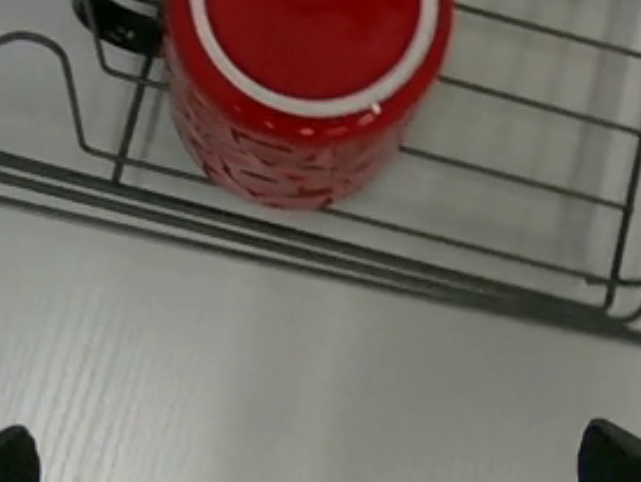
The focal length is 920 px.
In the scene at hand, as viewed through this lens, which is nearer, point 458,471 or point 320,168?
point 320,168

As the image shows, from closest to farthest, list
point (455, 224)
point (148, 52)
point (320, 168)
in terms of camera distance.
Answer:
point (320, 168), point (148, 52), point (455, 224)

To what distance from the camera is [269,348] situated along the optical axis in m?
0.353

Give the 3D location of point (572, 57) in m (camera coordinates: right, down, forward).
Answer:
(0.102, -0.074, 0.379)

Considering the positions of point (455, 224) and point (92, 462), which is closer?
point (92, 462)

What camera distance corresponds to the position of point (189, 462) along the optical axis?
0.344m

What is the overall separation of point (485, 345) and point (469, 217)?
5.1 centimetres

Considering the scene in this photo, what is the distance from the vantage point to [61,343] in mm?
346

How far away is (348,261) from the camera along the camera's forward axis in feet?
1.164

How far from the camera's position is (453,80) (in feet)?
1.212

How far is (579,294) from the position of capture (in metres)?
0.368

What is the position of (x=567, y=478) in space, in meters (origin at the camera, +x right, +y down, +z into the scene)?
(0.098, 0.095, 0.357)

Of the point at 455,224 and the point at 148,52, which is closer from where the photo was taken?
the point at 148,52

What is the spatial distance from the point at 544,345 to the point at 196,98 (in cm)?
17.8

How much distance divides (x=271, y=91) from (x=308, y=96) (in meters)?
0.010

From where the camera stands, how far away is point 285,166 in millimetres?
284

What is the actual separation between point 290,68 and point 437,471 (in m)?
0.176

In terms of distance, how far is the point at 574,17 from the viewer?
38.1 centimetres

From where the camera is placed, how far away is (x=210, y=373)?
35.0 cm

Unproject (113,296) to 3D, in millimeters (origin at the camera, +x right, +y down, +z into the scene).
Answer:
(-80, 22, 351)

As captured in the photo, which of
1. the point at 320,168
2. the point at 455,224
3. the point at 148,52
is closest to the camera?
the point at 320,168

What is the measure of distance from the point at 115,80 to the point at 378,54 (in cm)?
13.9

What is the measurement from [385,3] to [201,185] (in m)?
0.123
